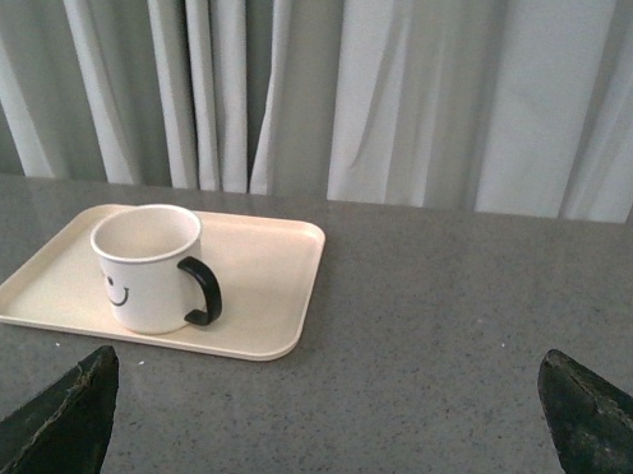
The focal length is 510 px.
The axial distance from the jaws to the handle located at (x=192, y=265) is 27.9 cm.
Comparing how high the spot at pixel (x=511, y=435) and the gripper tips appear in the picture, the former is lower.
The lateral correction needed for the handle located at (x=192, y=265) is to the left.
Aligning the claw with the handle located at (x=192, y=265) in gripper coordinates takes 8.7 cm to the left and 15.1 cm down.
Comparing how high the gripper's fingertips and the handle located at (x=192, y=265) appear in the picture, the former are lower.
